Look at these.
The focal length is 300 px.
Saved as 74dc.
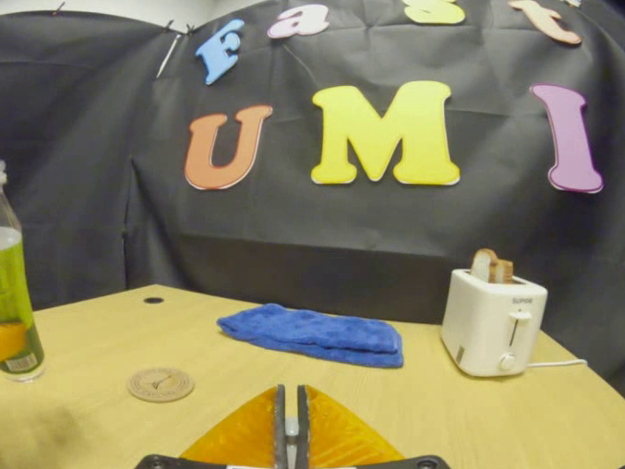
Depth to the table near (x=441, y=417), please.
Around 10.7 inches.
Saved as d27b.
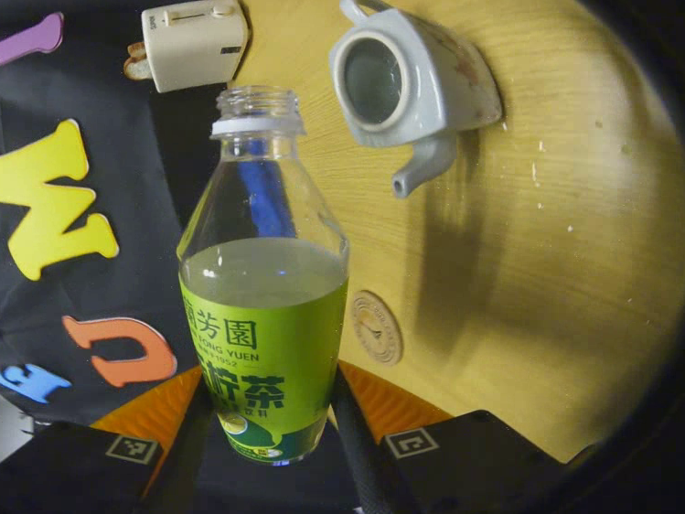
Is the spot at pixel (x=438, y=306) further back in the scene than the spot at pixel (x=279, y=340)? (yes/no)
Yes.
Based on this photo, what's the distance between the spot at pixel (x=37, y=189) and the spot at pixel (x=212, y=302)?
Around 23.9 inches.
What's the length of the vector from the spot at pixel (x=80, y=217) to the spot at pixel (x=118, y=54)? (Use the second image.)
Around 15.5 inches.
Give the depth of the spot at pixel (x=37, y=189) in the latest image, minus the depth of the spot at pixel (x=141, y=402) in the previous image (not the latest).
2.2 inches.
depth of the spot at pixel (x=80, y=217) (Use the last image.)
Around 15.2 inches.
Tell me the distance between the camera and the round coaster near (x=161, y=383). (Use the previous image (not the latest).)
Around 12.2 inches.
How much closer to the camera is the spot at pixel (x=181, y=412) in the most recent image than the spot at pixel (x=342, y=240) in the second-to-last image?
24.1 inches.
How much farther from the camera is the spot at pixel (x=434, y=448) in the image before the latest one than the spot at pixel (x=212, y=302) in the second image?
5.3 inches.
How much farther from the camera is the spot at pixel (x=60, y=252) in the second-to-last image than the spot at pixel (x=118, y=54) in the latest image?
16.3 inches.
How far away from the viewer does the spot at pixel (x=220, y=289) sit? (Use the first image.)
Around 32.7 inches.
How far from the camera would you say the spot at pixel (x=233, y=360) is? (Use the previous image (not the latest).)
Around 16.7 inches.
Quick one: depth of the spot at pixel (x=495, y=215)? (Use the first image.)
Around 21.9 inches.
